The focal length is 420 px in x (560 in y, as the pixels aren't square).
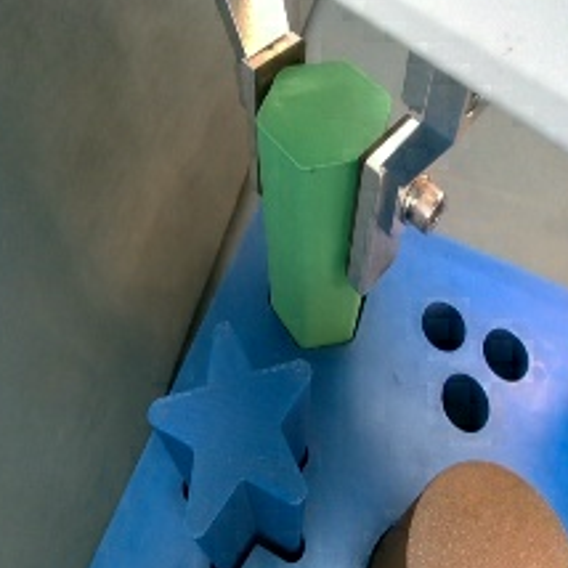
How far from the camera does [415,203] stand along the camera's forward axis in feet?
0.391

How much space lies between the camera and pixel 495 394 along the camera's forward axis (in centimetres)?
16.5

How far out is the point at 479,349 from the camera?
0.570 feet

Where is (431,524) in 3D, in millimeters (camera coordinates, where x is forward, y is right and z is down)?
(96, 35, 43)

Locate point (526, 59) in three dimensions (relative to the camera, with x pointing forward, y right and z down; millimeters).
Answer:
(63, 37, -26)

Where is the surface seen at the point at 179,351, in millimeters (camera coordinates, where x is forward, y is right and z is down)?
(225, -57, 28)

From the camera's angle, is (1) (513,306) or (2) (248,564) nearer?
(2) (248,564)

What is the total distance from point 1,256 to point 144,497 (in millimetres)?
93

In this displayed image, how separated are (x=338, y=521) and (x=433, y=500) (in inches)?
2.12

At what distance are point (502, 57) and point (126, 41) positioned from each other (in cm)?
21.1

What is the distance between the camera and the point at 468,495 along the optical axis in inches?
3.92

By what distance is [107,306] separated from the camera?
0.646 feet

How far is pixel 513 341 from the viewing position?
17.8 cm

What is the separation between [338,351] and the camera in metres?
0.174

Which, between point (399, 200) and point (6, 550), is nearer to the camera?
point (399, 200)

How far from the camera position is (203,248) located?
0.245 metres

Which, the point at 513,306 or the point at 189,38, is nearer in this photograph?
the point at 513,306

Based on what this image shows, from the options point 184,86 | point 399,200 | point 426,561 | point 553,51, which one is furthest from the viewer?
point 184,86

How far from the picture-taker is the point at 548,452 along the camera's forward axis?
0.154 meters

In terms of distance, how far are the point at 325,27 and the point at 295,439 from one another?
315 mm

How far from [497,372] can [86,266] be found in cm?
19.4

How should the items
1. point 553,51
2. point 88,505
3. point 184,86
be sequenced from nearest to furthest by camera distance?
point 553,51 < point 88,505 < point 184,86

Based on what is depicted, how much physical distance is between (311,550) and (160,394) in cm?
10.7
